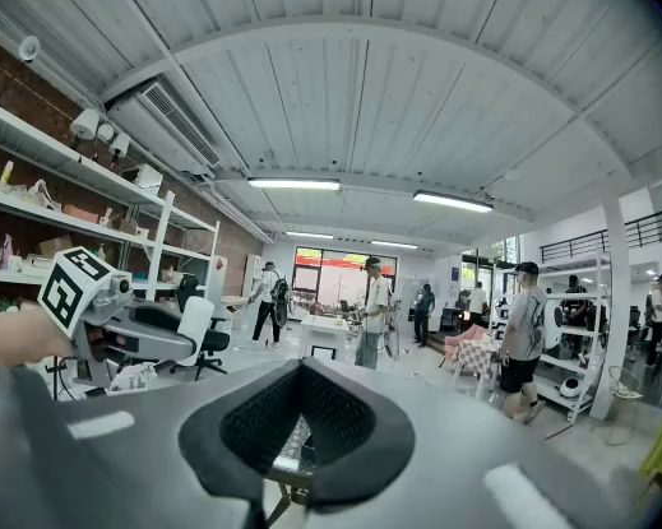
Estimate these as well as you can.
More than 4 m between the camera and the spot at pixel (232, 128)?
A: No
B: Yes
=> A
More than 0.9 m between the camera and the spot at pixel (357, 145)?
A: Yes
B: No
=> A
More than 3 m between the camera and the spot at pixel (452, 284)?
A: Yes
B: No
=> A
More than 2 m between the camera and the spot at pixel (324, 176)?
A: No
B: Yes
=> B
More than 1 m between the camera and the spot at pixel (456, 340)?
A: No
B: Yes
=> B
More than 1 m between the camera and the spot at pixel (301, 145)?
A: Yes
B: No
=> A
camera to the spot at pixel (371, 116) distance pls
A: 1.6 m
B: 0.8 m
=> A
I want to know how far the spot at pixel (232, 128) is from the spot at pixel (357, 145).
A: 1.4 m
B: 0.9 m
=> A
